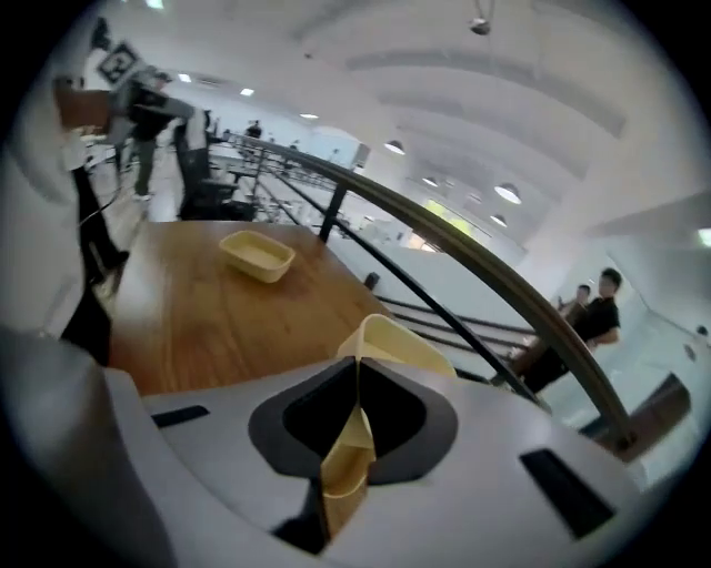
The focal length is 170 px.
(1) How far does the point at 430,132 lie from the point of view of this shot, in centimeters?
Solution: 379.3
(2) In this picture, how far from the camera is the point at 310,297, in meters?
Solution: 0.390
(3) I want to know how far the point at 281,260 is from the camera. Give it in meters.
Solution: 0.438
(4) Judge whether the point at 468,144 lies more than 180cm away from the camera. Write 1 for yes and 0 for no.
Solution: 1
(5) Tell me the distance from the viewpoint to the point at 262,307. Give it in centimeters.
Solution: 30.6
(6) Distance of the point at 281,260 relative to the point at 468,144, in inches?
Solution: 217.4
